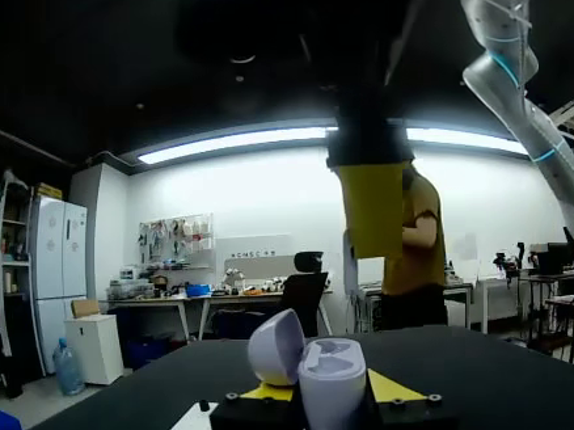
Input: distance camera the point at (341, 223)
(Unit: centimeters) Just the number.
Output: 306.4
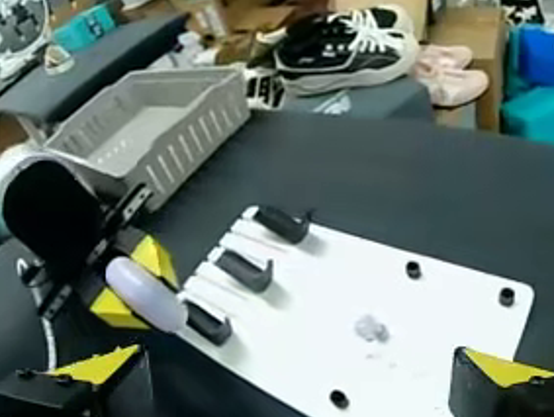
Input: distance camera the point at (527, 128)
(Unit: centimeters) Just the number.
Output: 104.1
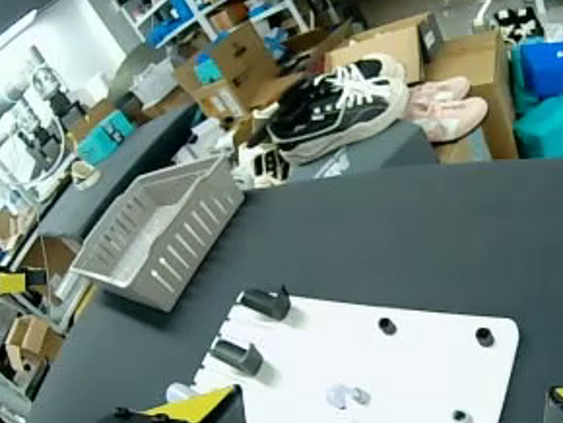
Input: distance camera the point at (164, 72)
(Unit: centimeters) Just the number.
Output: 339.5
